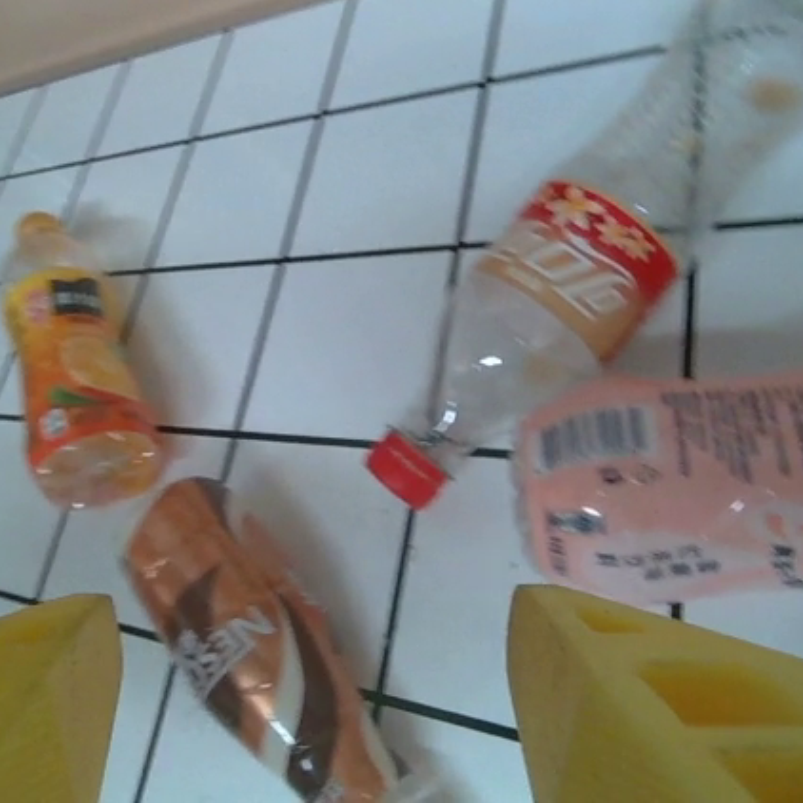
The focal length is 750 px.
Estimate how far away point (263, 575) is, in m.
0.279
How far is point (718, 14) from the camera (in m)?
0.338
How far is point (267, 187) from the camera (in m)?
0.441
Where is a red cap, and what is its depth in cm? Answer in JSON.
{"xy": [398, 465], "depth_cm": 27.4}
